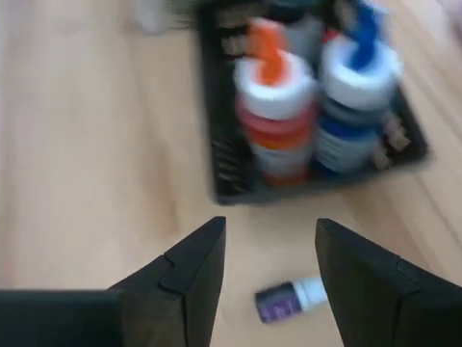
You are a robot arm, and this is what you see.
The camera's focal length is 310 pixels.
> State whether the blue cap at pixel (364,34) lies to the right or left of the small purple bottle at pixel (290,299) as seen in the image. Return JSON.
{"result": "right"}
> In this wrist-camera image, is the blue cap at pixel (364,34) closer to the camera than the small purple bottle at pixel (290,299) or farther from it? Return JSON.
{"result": "closer"}
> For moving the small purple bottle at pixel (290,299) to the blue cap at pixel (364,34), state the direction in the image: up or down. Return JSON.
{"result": "up"}
